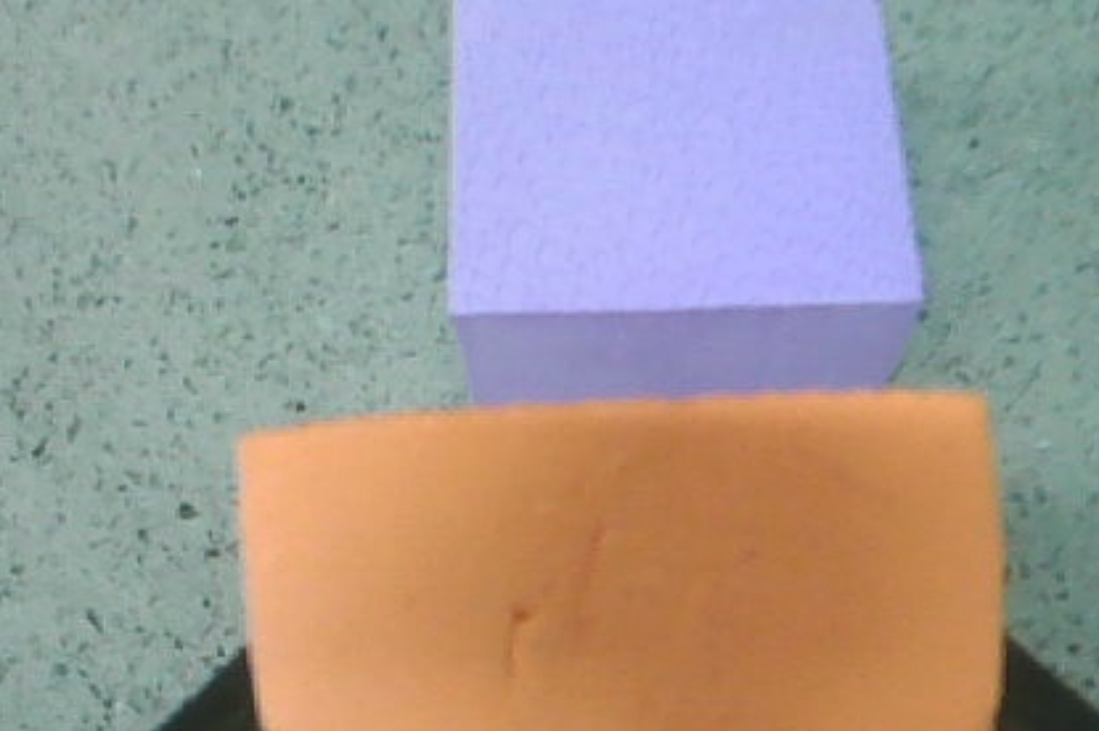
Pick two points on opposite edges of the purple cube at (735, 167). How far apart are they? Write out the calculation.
Physical span ≈ 5.9 cm
Opposite edges: (453, 174), (903, 164)
Span in the image = √((903 − 453)² + (174 − 164)²) = 450 px
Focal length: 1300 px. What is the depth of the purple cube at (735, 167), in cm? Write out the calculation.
Depth = focal length × physical span / span in the image = 1300 × 5.9 / 450 = 17.0 cm
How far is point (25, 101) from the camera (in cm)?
24.8
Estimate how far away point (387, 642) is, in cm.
9.3
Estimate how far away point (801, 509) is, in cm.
9.5
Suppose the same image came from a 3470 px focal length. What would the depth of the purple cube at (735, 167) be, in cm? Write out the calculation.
Depth = focal length × physical span / span in the image = 3470 × 5.9 / 450 = 45.5 cm
